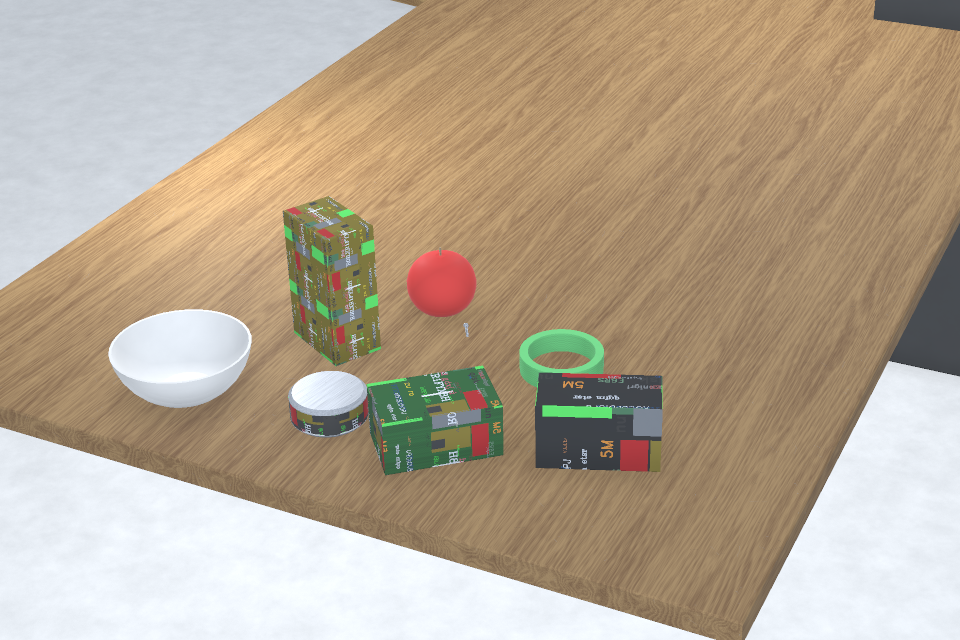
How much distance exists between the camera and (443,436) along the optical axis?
1672 millimetres

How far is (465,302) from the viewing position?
6.312ft

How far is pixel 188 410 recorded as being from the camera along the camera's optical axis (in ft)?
5.876

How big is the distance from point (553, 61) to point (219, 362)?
39.47 inches

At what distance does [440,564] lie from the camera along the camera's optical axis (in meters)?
2.588

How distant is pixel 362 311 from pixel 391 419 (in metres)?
0.230

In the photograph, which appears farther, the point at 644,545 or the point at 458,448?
the point at 458,448

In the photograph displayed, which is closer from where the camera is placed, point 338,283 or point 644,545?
point 644,545

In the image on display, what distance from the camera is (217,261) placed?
208.4 cm

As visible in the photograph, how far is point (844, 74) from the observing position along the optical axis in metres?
2.563

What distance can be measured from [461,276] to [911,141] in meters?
0.799

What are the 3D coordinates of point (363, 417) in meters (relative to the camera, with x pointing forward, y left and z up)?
(1.750, 0.124, -0.104)

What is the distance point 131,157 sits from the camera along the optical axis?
393.2 centimetres

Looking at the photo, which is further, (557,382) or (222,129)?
(222,129)

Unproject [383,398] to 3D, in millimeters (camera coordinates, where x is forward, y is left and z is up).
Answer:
(1686, 99, -81)

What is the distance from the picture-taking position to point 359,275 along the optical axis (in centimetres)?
182.6

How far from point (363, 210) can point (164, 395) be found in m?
0.538
